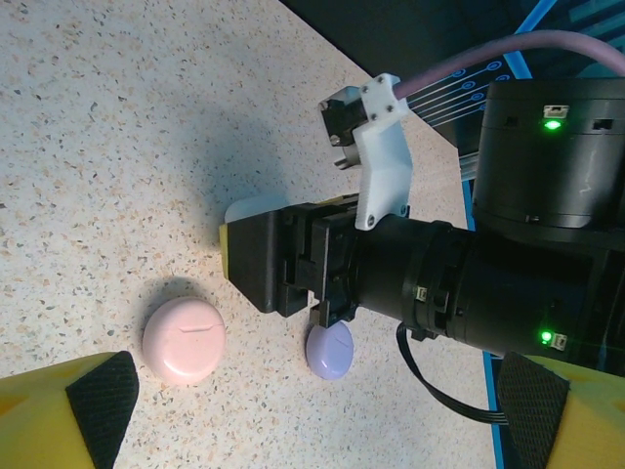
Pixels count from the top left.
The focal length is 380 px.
Order the spot at <167, 190> and the spot at <537, 39> by distance to the camera: which is closest? Reply in plain English.
=> The spot at <537, 39> is in front.
Order the spot at <540, 344> and the speckled beige table at <99, 117> by distance to the camera: which is closest? Reply in plain English.
=> The spot at <540, 344> is in front.
Order the spot at <116, 190> and the spot at <539, 261> by distance to the camera: which is closest? Reply in plain English.
=> The spot at <539, 261> is in front.
Depth of the spot at <5, 131> from the viewer? Reply in plain English.
=> About 0.180 m from the camera.
